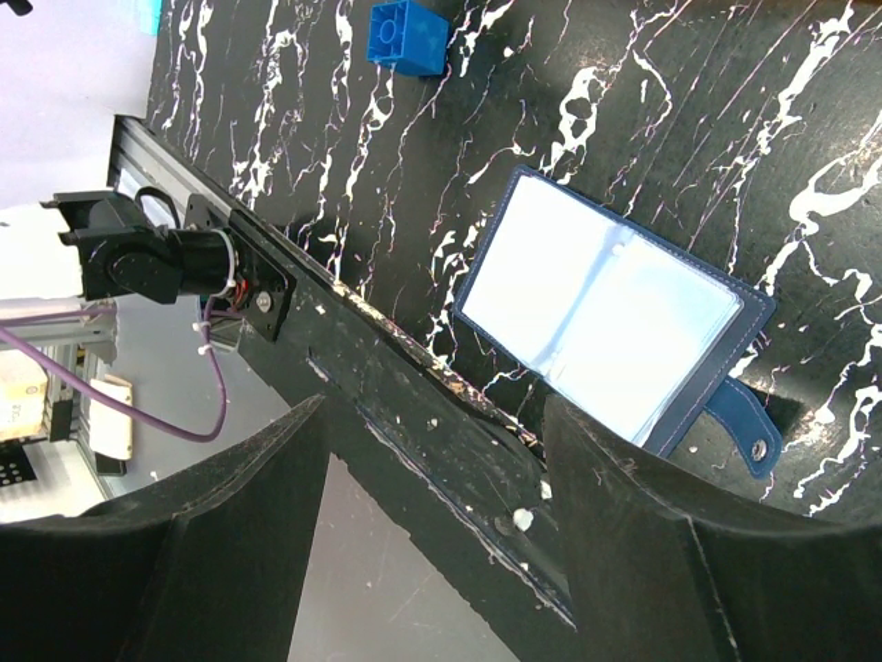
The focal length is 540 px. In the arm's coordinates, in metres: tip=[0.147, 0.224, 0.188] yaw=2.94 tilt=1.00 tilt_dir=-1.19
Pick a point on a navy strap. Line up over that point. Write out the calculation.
Navy strap: pixel (733, 406)
Spot straight below the gripper: (650, 354)
Error right in the picture ~ 0.038 m
Error up in the picture ~ -0.023 m
Picture right, in the arm's axes = (cos(yaw), sin(yaw)) = (cos(2.94), sin(2.94)) = (-0.980, 0.200)
Picture up, in the arm's axes = (-sin(yaw), cos(yaw)) = (-0.200, -0.980)
Move = error right * picture right + error up * picture up = 0.038 * (-0.980, 0.200) + (-0.023) * (-0.200, -0.980) = (-0.033, 0.030) m
New position = tip + move = (0.147, 0.224) + (-0.033, 0.030) = (0.114, 0.254) m
Distance to move = sqrt((-0.033)**2 + 0.030**2) = 0.045 m
Lined up before moving (within 0.02 m)? 0.045 >= 0.02, so no
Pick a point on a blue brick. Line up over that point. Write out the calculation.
Blue brick: pixel (408, 35)
Spot straight below the gripper: (650, 354)
Error right in the picture ~ -0.135 m
Error up in the picture ~ 0.184 m
Picture right, in the arm's axes = (cos(yaw), sin(yaw)) = (cos(2.94), sin(2.94)) = (-0.980, 0.200)
Picture up, in the arm's axes = (-sin(yaw), cos(yaw)) = (-0.200, -0.980)
Move = error right * picture right + error up * picture up = -0.135 * (-0.980, 0.200) + 0.184 * (-0.200, -0.980) = (0.096, -0.207) m
New position = tip + move = (0.147, 0.224) + (0.096, -0.207) = (0.243, 0.017) m
Distance to move = sqrt(0.096**2 + (-0.207)**2) = 0.228 m
Lined up before moving (within 0.02 m)? 0.228 >= 0.02, so no
